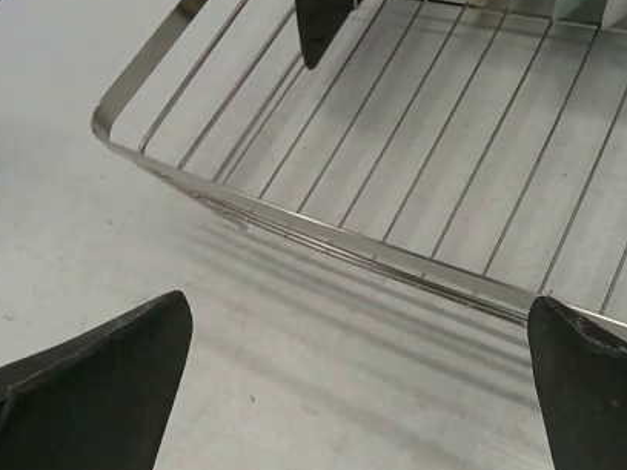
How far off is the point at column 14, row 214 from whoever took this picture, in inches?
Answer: 19.6 inches
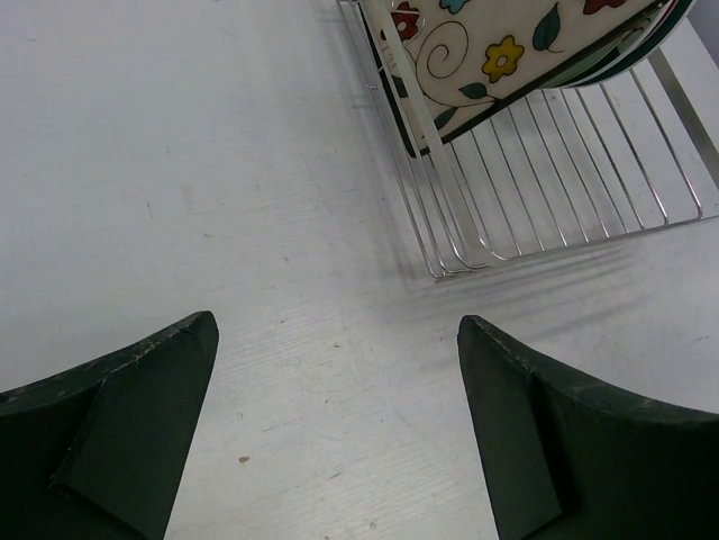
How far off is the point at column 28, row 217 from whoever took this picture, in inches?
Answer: 12.2 inches
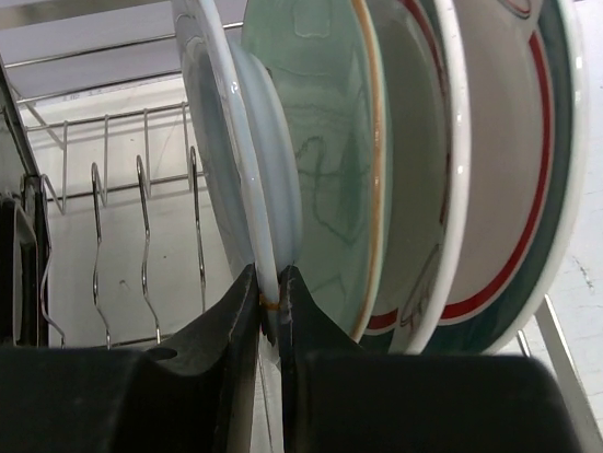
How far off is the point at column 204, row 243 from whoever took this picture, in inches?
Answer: 12.0 inches
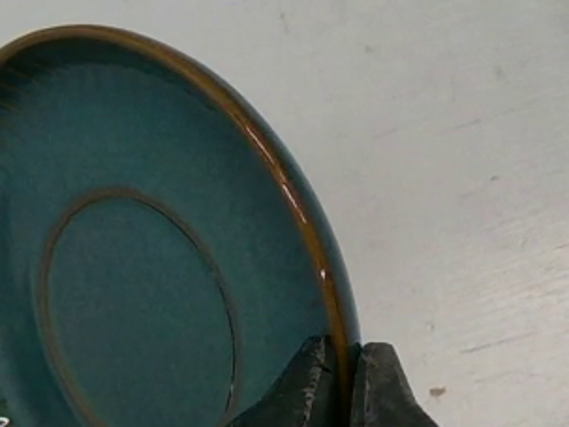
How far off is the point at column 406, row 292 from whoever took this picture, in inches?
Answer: 13.1 inches
